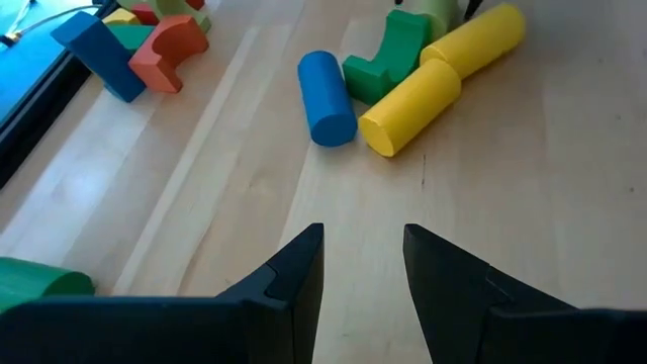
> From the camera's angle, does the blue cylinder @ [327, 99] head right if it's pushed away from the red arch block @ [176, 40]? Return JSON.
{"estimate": "yes"}
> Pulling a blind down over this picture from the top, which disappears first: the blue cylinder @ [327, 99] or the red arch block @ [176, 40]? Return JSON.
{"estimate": "the red arch block"}
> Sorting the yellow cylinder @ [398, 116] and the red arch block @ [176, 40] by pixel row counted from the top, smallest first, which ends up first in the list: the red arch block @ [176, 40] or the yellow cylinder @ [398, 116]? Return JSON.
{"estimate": "the red arch block"}
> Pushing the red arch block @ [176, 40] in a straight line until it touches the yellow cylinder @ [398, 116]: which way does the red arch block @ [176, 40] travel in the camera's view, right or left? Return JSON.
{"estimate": "right"}
